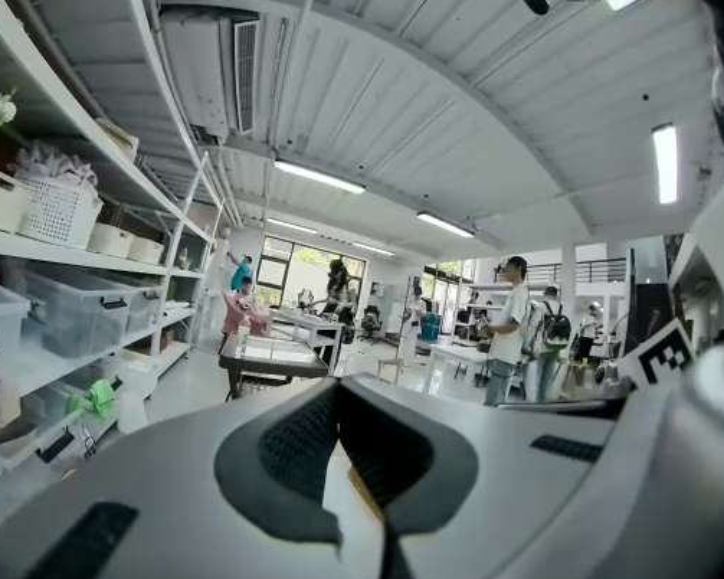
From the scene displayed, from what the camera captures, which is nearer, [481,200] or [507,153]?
[507,153]

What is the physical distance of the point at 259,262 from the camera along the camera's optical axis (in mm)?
4501

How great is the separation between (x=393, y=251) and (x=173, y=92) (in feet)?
14.81

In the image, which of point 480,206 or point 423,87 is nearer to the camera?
point 423,87

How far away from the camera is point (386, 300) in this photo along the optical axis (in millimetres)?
4716

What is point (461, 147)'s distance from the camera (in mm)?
2062

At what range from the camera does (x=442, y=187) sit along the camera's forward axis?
115.23 inches

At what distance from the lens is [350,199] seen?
3.69 m

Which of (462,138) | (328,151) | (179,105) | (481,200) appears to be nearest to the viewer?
(179,105)

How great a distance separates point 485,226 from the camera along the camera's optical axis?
3834mm

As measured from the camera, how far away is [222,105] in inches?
51.60

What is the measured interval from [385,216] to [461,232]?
60.22 inches

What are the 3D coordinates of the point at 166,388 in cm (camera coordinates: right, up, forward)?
(-156.2, -85.6, 129.2)

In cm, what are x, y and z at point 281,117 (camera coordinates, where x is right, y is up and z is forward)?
(-73.0, 165.4, 162.9)

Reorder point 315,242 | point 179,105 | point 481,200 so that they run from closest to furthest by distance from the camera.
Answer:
point 179,105
point 481,200
point 315,242

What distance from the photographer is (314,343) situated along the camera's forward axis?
218.2cm

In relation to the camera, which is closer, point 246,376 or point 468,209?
point 246,376

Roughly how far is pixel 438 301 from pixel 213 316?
461.7 cm

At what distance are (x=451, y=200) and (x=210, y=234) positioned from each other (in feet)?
11.38

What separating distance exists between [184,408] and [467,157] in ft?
11.92

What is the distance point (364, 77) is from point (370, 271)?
3678mm

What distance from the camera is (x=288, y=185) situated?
3.41 m

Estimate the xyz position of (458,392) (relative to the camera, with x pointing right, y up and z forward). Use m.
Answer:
(1.451, -1.530, 3.041)
